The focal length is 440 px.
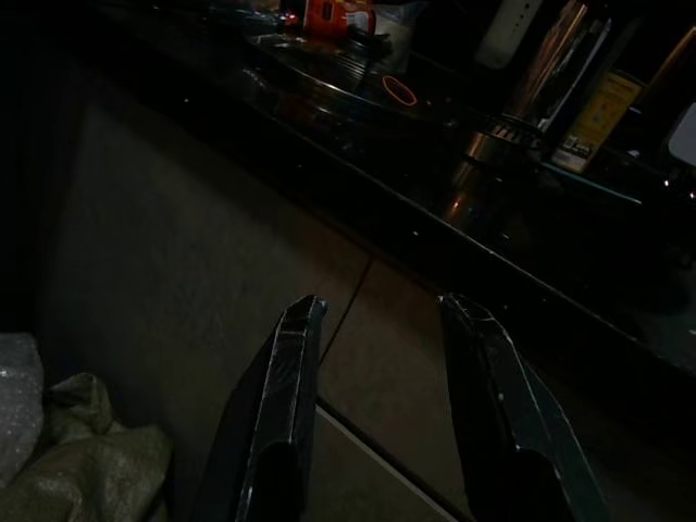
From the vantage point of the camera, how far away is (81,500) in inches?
17.82

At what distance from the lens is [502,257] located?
0.952 ft

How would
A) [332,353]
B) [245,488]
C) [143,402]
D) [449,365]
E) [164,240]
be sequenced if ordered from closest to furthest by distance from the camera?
1. [245,488]
2. [449,365]
3. [332,353]
4. [164,240]
5. [143,402]

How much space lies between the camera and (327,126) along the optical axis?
38.3 cm

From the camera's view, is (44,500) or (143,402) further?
(143,402)

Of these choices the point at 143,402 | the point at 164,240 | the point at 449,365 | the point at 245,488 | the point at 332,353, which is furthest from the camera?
the point at 143,402

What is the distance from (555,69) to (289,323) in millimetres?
546

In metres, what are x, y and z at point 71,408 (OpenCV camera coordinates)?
(-0.366, 0.194, 0.575)

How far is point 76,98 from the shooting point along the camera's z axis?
487 millimetres

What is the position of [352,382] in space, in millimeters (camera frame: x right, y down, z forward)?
(1, 111, 403)

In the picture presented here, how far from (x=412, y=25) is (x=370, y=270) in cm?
48.5

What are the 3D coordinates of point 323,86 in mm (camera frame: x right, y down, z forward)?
(-30, -180, 460)

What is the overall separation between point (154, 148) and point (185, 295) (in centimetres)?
15.8

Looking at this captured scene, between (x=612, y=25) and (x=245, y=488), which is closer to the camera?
(x=245, y=488)

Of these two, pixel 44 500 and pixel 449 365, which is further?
pixel 44 500

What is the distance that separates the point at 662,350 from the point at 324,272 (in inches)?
9.74

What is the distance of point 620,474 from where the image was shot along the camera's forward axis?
0.31 m

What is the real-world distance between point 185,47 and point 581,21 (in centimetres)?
42.1

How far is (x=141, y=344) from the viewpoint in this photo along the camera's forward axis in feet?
1.80

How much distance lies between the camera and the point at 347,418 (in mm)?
418

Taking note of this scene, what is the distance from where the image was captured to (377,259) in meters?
0.36

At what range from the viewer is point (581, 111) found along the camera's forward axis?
0.55 metres
